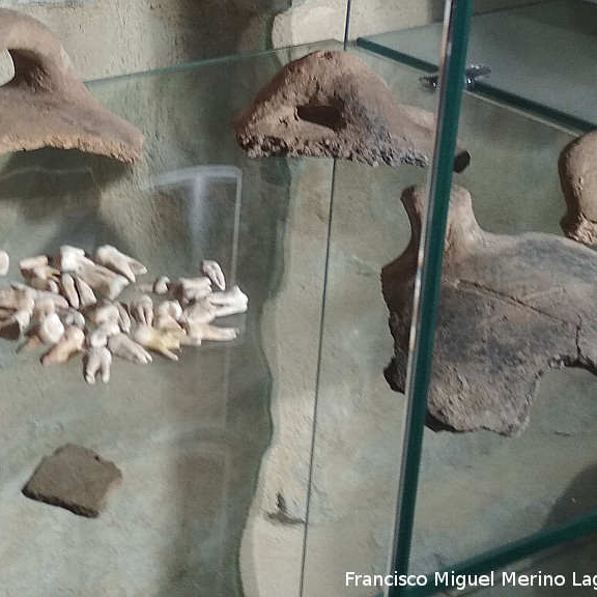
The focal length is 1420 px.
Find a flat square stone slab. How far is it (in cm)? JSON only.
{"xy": [74, 480], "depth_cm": 58.0}
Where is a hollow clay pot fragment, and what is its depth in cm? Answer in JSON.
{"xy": [520, 317], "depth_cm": 59.9}
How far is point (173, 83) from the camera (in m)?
0.828
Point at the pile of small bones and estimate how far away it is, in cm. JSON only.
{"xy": [95, 310], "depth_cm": 65.7}
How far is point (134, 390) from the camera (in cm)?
61.9
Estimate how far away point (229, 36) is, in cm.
86.8
